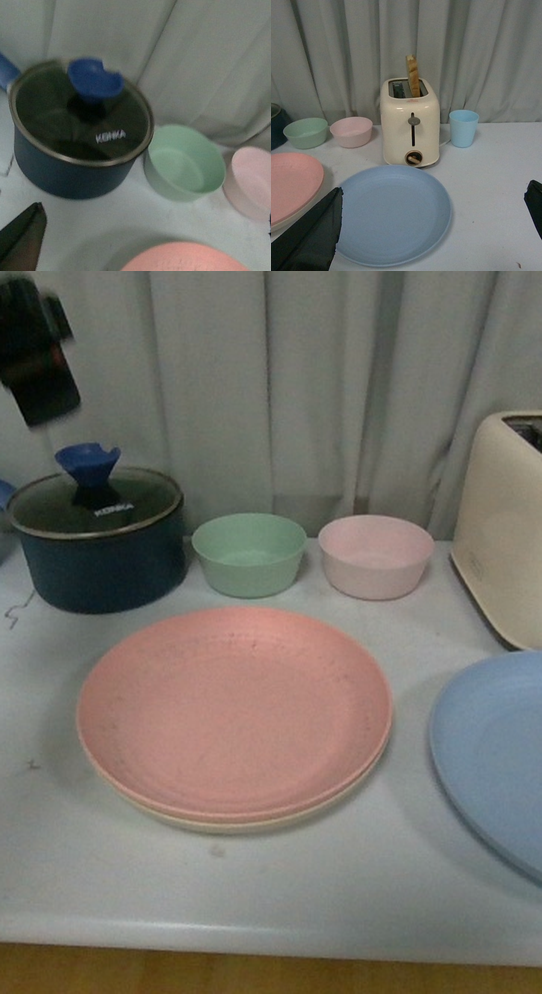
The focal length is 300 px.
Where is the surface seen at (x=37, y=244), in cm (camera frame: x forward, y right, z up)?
(9.2, -3.1, -3.5)

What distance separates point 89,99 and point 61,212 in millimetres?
139

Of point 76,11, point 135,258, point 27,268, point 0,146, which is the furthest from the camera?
point 0,146

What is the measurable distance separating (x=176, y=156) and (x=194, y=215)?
99 millimetres

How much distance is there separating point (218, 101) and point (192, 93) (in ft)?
0.158

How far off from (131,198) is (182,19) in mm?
228

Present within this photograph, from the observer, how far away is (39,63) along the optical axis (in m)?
0.367

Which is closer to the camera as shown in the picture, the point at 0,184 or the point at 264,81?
the point at 0,184

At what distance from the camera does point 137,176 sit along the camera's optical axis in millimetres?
421

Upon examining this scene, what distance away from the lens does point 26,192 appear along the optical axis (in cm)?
35.0

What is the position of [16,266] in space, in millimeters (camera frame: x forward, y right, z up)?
(78, -32, -36)

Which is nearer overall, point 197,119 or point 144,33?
point 144,33

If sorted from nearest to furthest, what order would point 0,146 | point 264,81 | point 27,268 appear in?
point 27,268 → point 0,146 → point 264,81

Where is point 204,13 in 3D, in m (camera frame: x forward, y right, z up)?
(0.322, 0.074, 0.130)

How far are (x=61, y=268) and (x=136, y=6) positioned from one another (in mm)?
296

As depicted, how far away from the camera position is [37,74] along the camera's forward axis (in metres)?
0.354

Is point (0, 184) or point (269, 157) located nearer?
point (0, 184)

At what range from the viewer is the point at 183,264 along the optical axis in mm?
337

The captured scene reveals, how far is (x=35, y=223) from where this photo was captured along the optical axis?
0.089 meters

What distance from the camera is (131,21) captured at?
34.8 cm

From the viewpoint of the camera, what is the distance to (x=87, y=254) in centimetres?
32.4

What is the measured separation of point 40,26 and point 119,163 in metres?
0.198

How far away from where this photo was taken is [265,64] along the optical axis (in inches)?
15.26
